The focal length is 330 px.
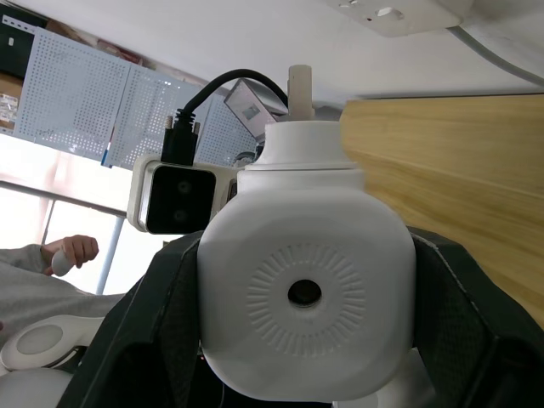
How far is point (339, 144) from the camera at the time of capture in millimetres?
91

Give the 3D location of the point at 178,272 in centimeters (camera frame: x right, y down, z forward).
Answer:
(-2.0, 1.5, 7.2)

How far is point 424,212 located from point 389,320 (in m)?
0.387

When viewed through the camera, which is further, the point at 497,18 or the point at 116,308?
the point at 497,18

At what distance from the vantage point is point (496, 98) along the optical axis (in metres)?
0.380

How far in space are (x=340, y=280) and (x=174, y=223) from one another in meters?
0.144

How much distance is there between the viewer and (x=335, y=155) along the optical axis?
90 mm

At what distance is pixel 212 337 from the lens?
0.277ft

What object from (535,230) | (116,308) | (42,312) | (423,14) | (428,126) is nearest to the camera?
(116,308)

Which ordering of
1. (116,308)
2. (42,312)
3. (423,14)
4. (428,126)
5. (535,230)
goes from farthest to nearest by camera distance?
1. (42,312)
2. (428,126)
3. (535,230)
4. (423,14)
5. (116,308)

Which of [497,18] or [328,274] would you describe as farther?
[497,18]

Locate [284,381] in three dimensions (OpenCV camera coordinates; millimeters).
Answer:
(3, 46, 84)

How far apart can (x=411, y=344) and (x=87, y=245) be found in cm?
99.2

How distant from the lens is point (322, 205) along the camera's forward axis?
8.0 centimetres

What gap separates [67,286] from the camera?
80.8cm

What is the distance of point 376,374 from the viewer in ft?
0.271

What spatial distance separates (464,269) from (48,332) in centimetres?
45.9

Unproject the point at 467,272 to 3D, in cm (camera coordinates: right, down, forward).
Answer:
(4.1, 1.5, 6.8)

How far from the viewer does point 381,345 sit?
0.270 ft

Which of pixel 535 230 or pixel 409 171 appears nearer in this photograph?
pixel 535 230

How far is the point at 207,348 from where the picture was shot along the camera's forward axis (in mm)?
85

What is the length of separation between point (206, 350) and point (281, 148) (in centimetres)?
5.6

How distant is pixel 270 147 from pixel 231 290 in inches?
1.53
